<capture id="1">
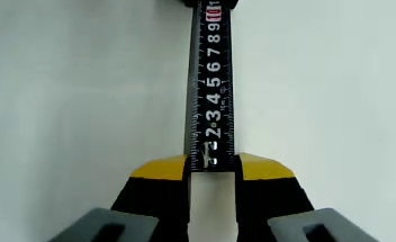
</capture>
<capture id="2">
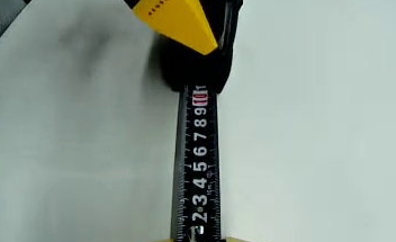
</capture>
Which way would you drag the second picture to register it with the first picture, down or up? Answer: up
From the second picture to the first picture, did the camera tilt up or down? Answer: down
